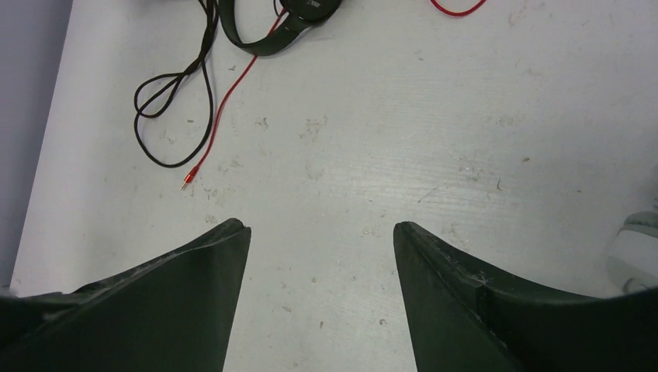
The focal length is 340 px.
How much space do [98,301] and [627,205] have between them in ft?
1.018

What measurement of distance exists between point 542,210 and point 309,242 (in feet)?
0.685

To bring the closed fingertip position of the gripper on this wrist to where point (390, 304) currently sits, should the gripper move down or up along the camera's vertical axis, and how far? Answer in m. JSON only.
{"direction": "down", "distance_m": 0.090}

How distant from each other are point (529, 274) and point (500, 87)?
0.509 ft

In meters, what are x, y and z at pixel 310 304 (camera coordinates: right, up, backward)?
(-0.016, -0.120, -0.339)

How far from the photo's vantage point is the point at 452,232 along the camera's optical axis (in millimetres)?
287

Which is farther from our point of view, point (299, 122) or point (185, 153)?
point (185, 153)

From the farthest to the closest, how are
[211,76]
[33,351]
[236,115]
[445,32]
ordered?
1. [211,76]
2. [236,115]
3. [445,32]
4. [33,351]

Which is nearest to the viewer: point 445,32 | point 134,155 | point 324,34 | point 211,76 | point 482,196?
point 482,196

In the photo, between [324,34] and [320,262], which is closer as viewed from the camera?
[320,262]

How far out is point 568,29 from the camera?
0.266 metres

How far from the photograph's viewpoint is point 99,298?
2.50 inches

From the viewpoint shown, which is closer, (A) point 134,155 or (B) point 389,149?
(B) point 389,149

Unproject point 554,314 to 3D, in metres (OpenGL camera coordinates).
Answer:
(0.034, -0.019, -0.049)

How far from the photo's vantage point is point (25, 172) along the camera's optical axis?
63.9cm

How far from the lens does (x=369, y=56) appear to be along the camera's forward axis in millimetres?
343

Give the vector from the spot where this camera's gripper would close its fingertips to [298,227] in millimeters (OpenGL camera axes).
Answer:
(-27, -26, -207)

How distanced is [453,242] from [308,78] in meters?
0.229

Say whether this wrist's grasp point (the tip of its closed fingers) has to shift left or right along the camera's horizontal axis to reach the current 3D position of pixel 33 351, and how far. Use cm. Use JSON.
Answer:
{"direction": "left", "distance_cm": 3.6}

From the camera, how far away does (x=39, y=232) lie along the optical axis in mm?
598

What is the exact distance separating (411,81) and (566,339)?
0.299 m

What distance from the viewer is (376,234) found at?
12.49 inches

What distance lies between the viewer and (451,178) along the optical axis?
293mm

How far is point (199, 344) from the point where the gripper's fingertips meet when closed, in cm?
7.0

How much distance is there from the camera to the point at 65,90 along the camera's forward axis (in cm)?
61.5

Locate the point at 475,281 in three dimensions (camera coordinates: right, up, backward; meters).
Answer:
(0.035, -0.023, -0.080)

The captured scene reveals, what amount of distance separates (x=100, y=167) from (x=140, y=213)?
132 millimetres
